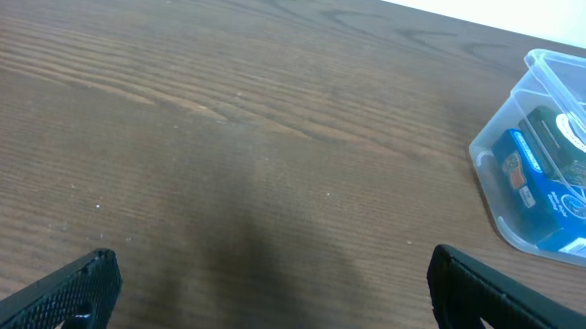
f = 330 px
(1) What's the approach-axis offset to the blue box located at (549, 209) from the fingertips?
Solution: 4.1 in
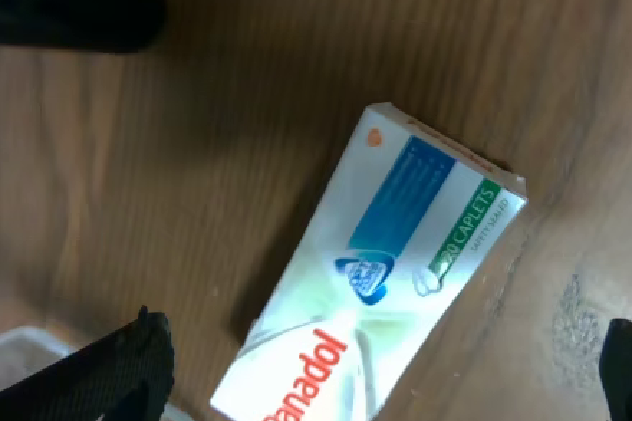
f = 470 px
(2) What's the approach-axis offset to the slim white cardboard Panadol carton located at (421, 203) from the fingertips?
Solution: 1.7 in
